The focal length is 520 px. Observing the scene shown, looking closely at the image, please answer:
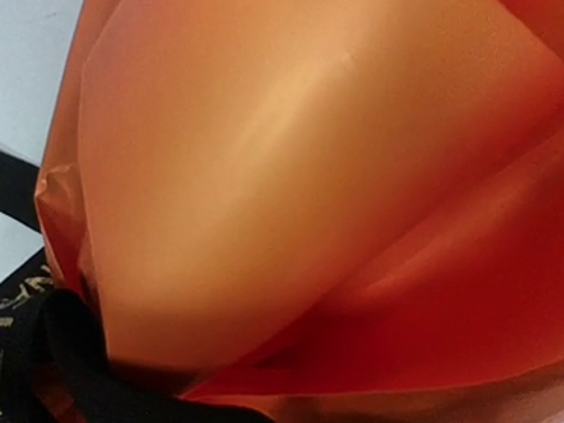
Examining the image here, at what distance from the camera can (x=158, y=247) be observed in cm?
6.6

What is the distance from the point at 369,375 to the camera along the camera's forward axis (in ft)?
0.244

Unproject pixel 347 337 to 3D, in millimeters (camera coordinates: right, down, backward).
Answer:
(10, 20, -79)

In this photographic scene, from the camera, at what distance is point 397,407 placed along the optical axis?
0.073 m

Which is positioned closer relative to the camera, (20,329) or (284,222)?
(284,222)

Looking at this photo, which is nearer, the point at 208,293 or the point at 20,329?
the point at 208,293

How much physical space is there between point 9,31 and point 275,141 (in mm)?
233

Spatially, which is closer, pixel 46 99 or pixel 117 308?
pixel 117 308

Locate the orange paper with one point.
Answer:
(376, 132)

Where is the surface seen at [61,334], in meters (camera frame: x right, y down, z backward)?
(-0.038, 0.021, -0.083)

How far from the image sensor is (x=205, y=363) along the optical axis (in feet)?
0.253

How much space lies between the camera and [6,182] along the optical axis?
212 mm

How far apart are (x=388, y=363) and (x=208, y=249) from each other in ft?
0.105

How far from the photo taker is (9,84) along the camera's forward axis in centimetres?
22.1

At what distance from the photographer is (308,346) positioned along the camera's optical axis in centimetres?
8.1

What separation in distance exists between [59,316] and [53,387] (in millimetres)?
16

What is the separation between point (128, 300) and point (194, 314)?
1.0 cm

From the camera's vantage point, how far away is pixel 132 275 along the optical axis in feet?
0.228
